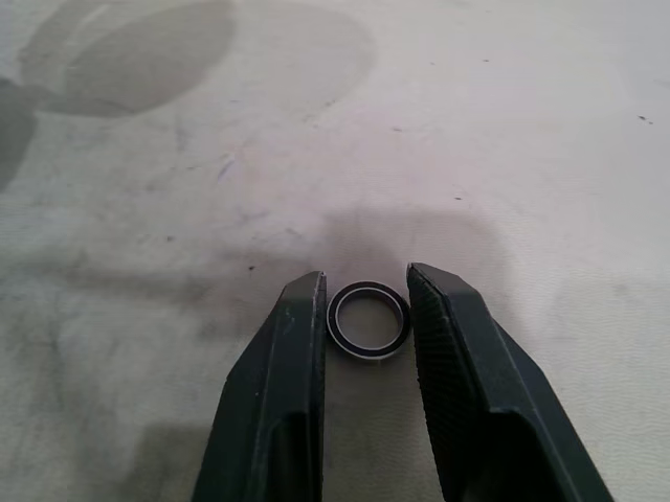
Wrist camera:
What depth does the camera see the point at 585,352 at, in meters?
About 0.099 m
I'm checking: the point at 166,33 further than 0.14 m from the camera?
Yes
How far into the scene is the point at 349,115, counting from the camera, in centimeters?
About 14.4 cm
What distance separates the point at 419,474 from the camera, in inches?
About 3.3 in
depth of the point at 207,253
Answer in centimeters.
About 11.1 cm
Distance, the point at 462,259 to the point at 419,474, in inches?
About 2.2 in
